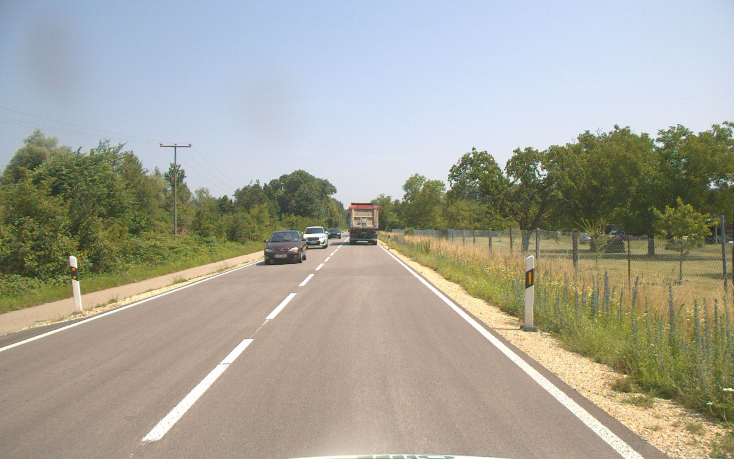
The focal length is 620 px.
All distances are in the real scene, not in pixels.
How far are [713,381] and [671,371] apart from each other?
2.74 ft

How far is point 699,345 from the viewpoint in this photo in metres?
6.75

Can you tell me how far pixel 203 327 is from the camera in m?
9.86

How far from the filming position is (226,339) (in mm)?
8544

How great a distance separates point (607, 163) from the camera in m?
43.0

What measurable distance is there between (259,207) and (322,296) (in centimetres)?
4947

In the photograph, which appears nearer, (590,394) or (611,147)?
(590,394)

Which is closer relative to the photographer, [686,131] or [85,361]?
[85,361]

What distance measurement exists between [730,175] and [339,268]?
107 ft

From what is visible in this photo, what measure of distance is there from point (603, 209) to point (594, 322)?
4853 cm

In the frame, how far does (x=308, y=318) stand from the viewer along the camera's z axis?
10.5 m

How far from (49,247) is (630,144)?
36.5 metres

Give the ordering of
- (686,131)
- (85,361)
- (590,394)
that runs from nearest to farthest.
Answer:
(590,394), (85,361), (686,131)

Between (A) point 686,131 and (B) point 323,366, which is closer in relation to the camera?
(B) point 323,366

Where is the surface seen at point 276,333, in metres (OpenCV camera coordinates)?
(-1.40, 1.49, 8.96)

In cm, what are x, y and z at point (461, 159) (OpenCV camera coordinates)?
(661, -468, 4577)

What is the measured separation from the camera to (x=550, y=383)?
6.17m

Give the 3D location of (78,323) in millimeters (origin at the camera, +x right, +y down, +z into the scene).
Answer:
(-5276, 1661, 11055)

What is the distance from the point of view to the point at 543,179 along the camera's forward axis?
140ft

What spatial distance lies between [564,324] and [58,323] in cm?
891

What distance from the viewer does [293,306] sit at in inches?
473

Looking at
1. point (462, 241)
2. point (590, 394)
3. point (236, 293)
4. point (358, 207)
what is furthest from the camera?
point (358, 207)

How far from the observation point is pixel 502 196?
41389mm
